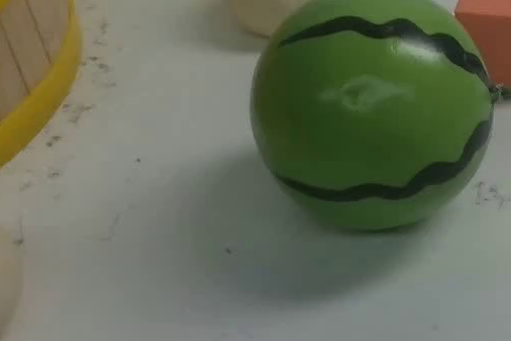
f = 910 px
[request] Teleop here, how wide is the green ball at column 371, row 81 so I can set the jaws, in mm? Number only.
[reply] 69
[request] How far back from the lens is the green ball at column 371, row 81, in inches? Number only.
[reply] 9.8
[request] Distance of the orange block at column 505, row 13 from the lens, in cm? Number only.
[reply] 31.8
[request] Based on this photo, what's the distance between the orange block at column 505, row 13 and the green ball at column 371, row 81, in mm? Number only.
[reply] 89
